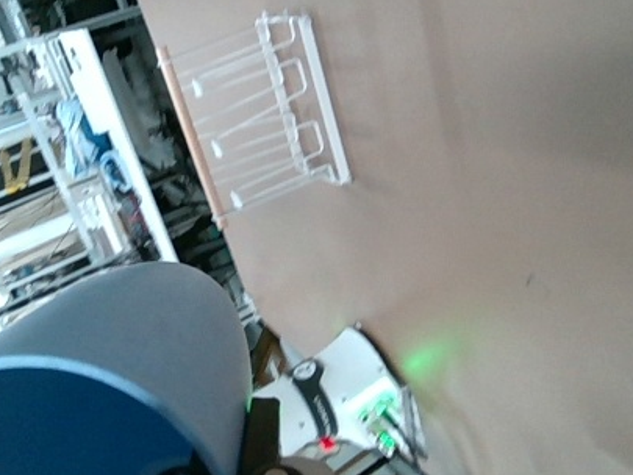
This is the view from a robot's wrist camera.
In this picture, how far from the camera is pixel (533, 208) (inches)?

21.8

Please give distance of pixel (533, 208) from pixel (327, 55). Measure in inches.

13.2

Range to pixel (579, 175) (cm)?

49.3

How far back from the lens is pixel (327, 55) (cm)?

75.0

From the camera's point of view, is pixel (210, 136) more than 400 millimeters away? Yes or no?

Yes.

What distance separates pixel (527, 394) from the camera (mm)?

700

